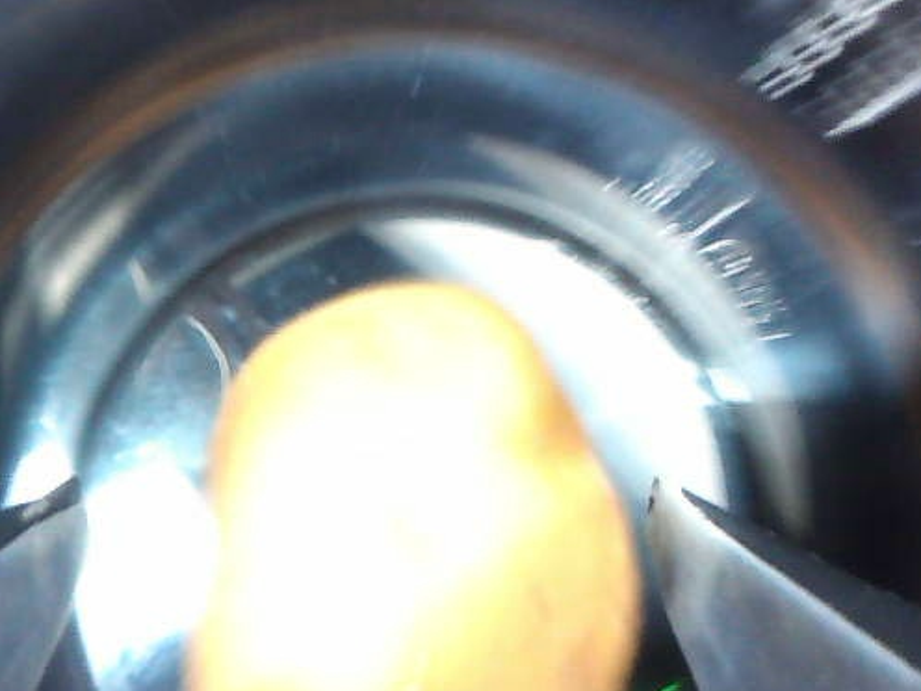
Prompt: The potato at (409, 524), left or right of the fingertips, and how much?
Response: Close to 5 mm right.

